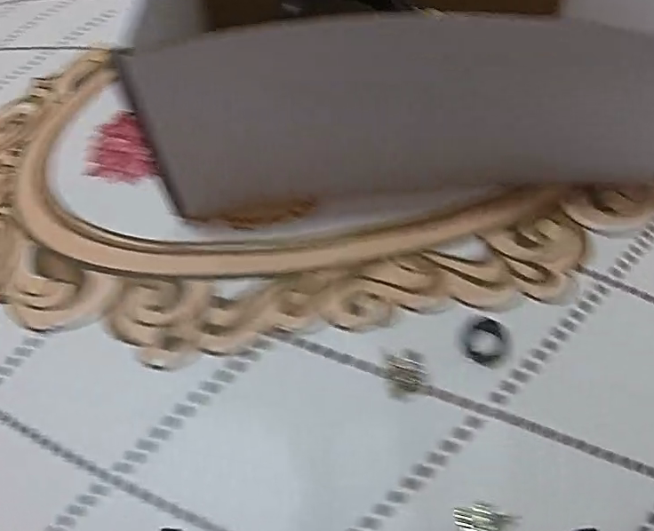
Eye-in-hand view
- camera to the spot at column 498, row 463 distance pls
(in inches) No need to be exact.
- Roughly 5 inches from the viewpoint.
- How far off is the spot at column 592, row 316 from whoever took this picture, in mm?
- Maybe 150 millimeters.
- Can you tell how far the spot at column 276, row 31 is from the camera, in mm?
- I'd say 123 millimeters.
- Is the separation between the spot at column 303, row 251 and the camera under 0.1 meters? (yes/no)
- no
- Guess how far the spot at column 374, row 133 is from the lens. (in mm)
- 155 millimeters or so.
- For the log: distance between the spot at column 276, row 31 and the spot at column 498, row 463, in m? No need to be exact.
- Best guess: 0.12 meters.
